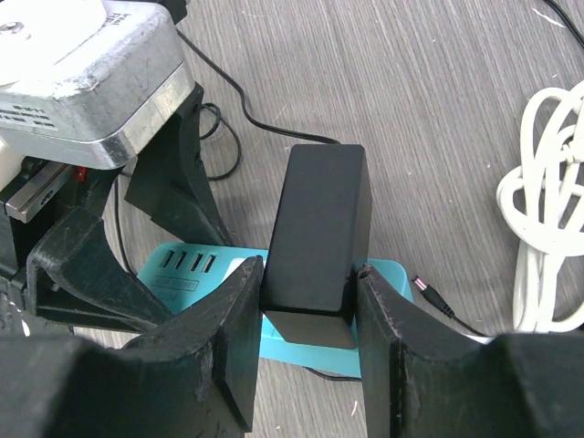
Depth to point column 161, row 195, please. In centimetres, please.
~21.4 cm.
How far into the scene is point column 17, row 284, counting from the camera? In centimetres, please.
~16.2 cm.
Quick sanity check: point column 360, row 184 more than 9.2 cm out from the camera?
Yes.
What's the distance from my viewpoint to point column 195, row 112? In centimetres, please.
~17.8 cm.
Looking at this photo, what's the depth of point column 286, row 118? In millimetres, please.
~276 mm.
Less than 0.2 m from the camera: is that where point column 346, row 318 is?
Yes.
